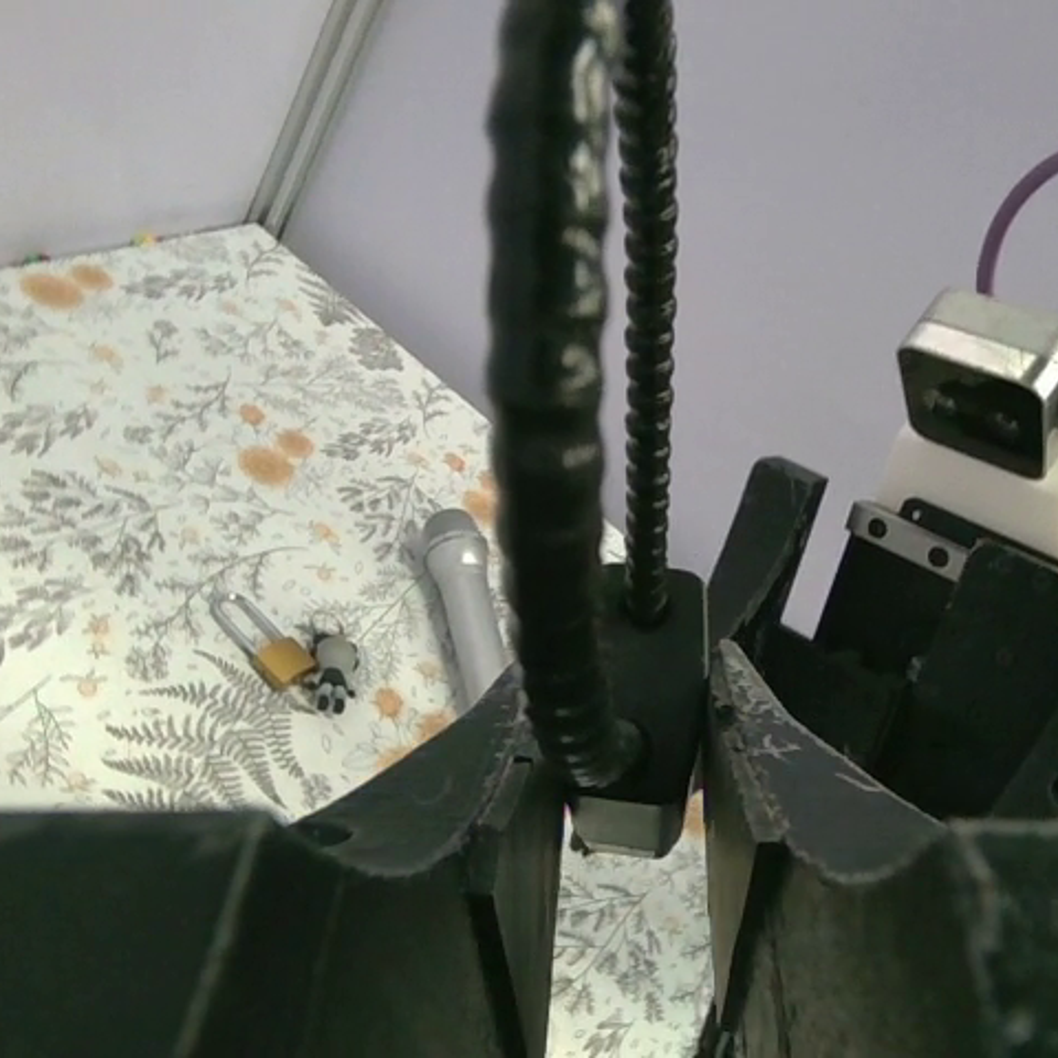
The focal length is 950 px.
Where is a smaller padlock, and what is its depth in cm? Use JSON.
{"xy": [274, 651], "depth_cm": 57.8}
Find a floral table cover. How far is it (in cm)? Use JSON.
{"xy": [34, 450], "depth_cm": 58.8}
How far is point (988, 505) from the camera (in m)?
0.264
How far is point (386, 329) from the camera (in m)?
0.940
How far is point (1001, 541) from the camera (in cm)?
26.6
